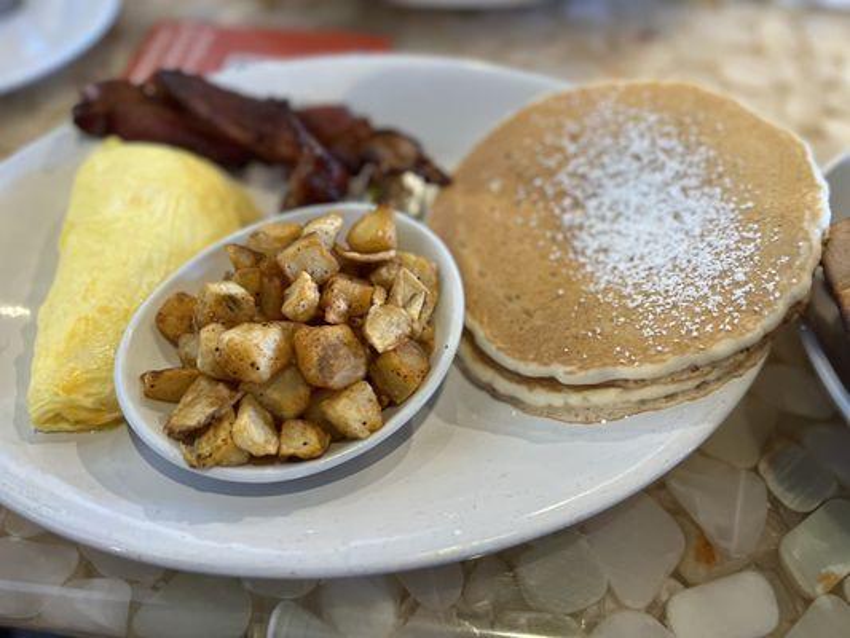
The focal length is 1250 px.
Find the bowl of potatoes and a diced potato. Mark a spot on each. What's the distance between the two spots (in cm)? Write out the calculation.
Bowl of potatoes: pixel (291, 345), depth ≈ 44.2 cm
Diced potato: pixel (200, 407), depth ≈ 43.7 cm
Difference in the image plane ≈ 3.8 cm
Depth difference = 44.2 − 43.7 = 0.5 cm
Distance = √(difference in the image plane² + depth difference²) = √(3.8² + 0.5²) = 3.8 cm
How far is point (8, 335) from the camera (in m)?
0.514
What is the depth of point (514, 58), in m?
0.723
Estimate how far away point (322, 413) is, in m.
0.440
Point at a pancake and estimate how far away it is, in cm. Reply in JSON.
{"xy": [630, 233], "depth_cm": 49.8}
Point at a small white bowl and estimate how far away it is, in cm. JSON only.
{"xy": [211, 268], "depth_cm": 50.8}
